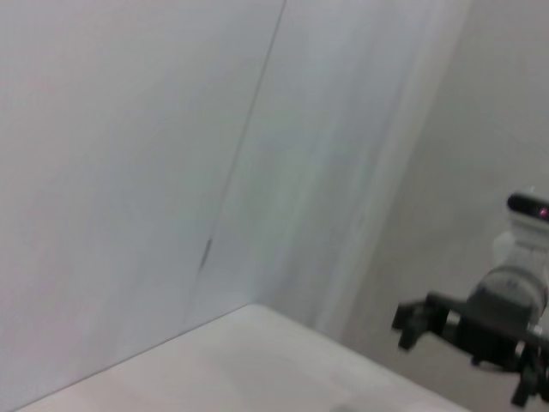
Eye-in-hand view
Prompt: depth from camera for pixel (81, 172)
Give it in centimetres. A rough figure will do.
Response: The depth is 43 cm.

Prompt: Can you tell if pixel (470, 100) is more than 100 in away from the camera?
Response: Nope

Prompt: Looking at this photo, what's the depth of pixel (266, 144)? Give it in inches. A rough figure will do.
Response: 27 in.

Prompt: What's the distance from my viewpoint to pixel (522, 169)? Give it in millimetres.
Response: Pixel (522, 169) sits about 1444 mm away.

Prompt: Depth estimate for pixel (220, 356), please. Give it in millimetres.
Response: It's roughly 697 mm from the lens.

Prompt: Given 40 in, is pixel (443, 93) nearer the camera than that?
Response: Nope

